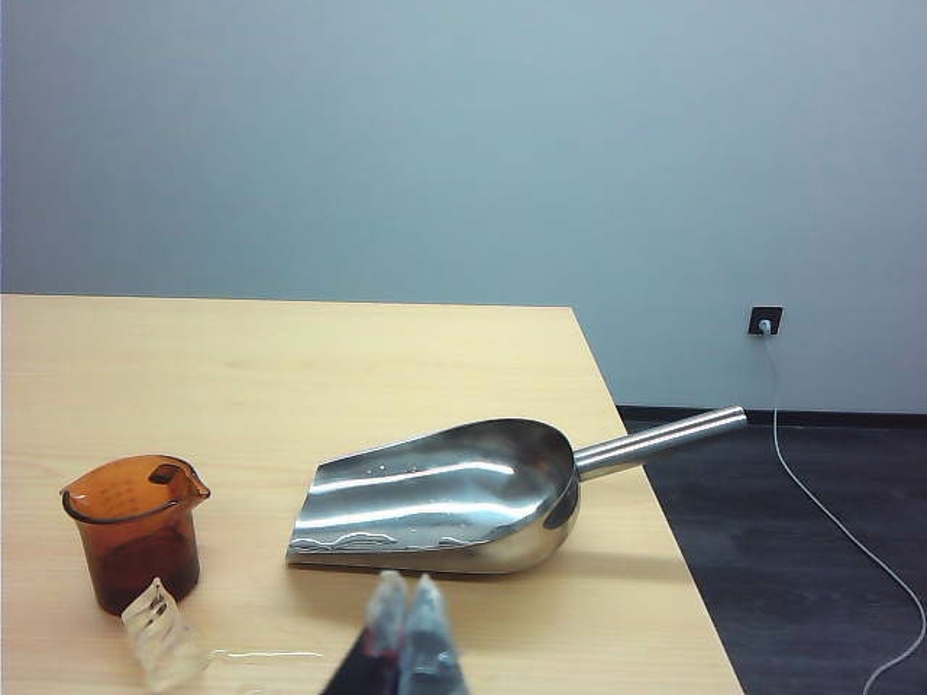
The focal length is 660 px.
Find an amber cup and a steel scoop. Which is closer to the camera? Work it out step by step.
Amber cup: pixel (133, 529), depth ≈ 31.0 cm
Steel scoop: pixel (449, 495), depth ≈ 39.8 cm
Compare the depths: 31.0 < 39.8
Closer to the camera: amber cup
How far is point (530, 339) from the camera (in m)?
0.71
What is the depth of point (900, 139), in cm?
185.2
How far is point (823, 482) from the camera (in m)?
1.89
